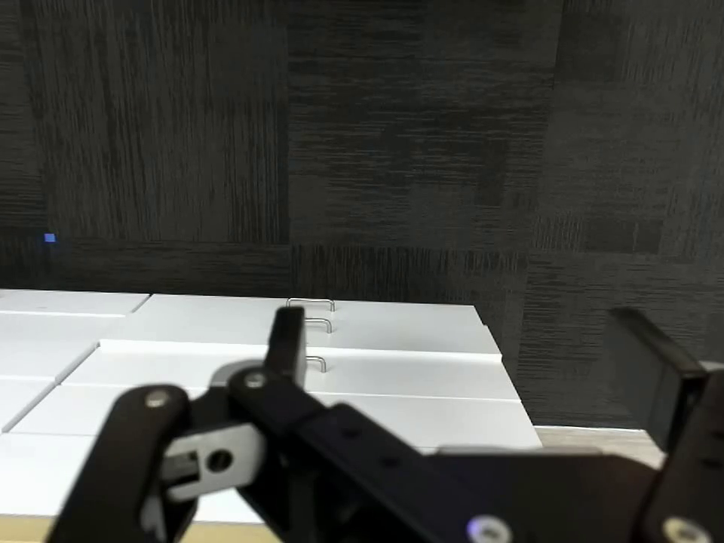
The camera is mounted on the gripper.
camera range to the spot at pixel (286, 63) ... 128 cm
farthest of the spot at pixel (430, 427) and the spot at pixel (173, 357) ... The spot at pixel (173, 357)
the spot at pixel (453, 191) to the spot at pixel (173, 357) straight line ... 76 cm
the spot at pixel (338, 341)–the spot at pixel (339, 519) distance ... 101 cm
the spot at pixel (286, 63)–the spot at pixel (430, 427) distance ... 88 cm
